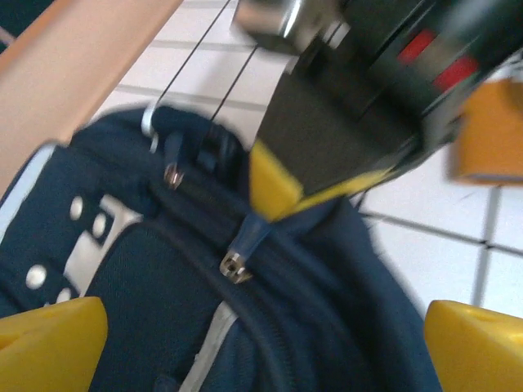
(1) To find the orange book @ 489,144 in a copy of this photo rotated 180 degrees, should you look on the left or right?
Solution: Left.
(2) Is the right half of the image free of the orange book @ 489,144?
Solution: No.
